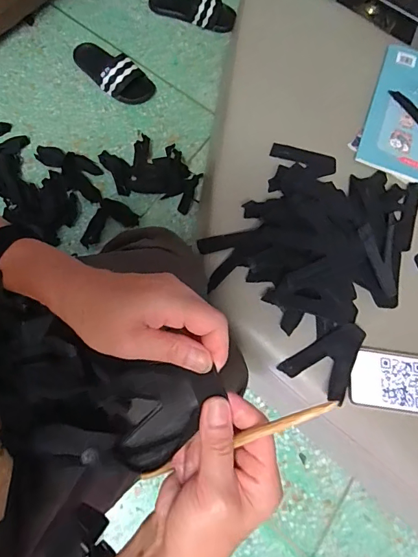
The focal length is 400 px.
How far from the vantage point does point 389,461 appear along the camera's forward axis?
35.04 inches

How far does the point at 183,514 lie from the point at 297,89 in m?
0.768

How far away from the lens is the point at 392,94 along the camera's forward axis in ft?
2.229

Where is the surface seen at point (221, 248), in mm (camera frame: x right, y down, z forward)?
(10, -59, 604)

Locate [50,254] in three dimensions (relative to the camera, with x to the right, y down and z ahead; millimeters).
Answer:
(-125, -24, 290)

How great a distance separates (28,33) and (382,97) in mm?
928

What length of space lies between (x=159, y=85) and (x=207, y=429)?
98.0 cm

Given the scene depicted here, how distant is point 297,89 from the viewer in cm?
78.6

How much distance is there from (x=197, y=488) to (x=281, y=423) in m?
0.067

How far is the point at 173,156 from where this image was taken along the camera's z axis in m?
0.940

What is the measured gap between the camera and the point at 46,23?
97.4 cm

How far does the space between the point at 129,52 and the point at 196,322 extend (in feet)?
3.322

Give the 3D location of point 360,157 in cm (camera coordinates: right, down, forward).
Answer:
(23.2, -21.0, 65.2)

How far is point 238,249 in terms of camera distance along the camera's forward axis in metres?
0.574

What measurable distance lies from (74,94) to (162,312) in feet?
3.054

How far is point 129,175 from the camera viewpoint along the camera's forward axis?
0.932 metres

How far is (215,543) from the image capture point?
0.272 metres

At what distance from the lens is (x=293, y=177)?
0.598 m
